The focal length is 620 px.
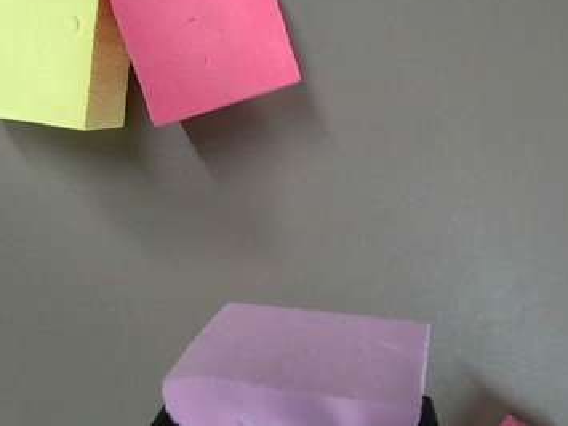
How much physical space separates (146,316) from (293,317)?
0.575 ft

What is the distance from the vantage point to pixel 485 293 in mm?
326

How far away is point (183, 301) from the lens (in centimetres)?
32.7

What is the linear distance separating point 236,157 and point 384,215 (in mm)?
81

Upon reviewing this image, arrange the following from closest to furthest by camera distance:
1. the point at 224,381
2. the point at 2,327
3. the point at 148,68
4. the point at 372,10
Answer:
the point at 224,381
the point at 148,68
the point at 372,10
the point at 2,327

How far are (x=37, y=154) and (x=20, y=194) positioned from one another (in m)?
0.022

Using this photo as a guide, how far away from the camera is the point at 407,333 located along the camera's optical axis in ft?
0.539

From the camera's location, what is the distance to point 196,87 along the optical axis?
0.247 metres

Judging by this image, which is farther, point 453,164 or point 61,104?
point 453,164

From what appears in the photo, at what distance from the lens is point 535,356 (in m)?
0.332

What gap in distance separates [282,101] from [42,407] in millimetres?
204

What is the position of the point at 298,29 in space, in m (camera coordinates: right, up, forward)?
(0.007, 0.089, 0.301)

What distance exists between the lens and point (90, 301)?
0.327 m

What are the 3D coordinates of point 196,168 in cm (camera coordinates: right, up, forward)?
(-4.3, 2.2, 31.4)

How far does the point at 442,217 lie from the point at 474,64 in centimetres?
7.9

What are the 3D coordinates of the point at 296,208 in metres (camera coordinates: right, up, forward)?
(0.007, 0.002, 0.317)

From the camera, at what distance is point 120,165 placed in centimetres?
31.4

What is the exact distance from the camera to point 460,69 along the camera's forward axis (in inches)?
11.96

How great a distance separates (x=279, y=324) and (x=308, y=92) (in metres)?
0.166

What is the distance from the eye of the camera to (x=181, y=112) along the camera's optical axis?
0.818 ft

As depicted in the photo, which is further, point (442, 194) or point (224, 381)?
point (442, 194)

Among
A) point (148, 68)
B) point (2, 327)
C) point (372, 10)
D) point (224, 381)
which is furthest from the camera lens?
point (2, 327)

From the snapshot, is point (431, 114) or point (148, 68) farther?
point (431, 114)
